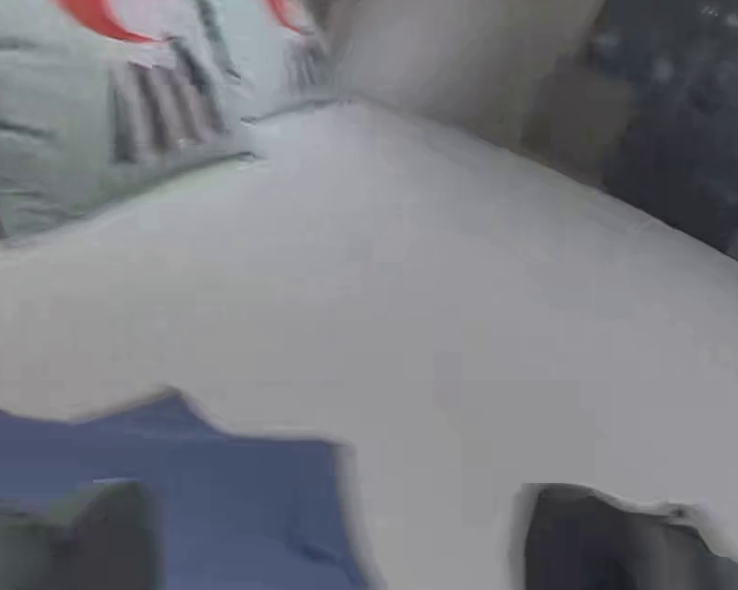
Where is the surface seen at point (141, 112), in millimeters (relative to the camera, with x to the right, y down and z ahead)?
(-230, -184, 477)

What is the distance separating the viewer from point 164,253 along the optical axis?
17.77 inches

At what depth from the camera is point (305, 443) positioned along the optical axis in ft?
1.08

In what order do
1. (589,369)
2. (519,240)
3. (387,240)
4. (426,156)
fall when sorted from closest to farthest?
(589,369), (387,240), (519,240), (426,156)

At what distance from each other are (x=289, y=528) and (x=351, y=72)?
286.3 cm

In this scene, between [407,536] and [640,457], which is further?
[640,457]

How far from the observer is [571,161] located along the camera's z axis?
1925 millimetres

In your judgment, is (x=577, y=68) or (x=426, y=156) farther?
(x=577, y=68)

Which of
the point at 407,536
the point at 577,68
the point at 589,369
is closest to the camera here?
the point at 407,536

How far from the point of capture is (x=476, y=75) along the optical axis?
105.00 inches

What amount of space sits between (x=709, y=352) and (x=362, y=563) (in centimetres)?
66.1

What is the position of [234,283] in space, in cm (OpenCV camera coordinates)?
(-11.8, -1.0, 45.0)

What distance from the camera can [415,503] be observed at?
322 millimetres

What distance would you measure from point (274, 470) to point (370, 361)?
147 millimetres

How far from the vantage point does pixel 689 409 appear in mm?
528

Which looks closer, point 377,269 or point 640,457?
point 640,457

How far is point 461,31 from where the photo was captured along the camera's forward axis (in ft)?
8.43

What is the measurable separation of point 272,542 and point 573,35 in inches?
114.69

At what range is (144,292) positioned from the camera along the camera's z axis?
1.308 ft

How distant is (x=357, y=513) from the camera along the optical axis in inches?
11.90

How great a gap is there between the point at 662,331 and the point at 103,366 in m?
0.70

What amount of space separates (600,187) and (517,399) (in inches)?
65.80

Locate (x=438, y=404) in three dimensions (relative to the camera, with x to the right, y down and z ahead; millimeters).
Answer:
(55, 87, 410)
